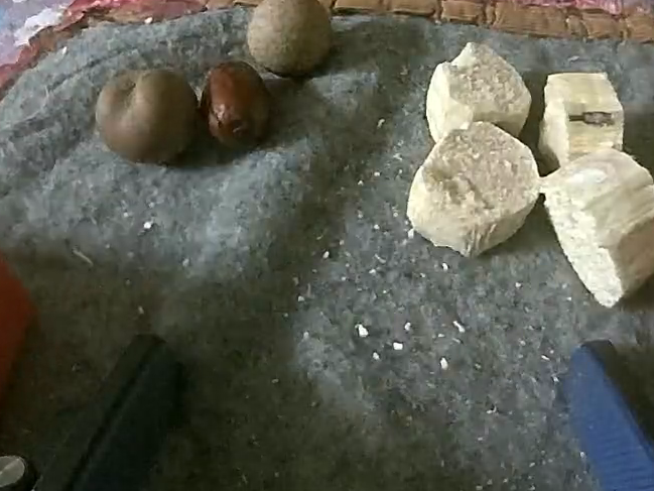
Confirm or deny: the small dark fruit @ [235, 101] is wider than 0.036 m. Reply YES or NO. NO
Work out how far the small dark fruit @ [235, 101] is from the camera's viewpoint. 0.140 m
